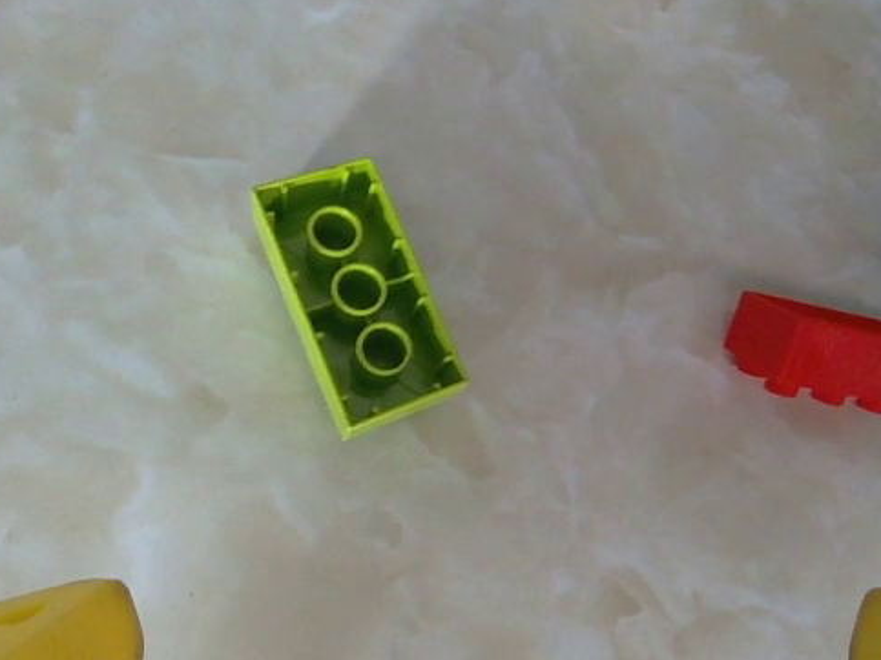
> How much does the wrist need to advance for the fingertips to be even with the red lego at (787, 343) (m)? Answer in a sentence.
Moving straight along its axis, the tool tip reaches the level of the red lego at (787, 343) after 0.109 m.
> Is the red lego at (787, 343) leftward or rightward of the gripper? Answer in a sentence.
In the photo, the red lego at (787, 343) is found to the right of the gripper.
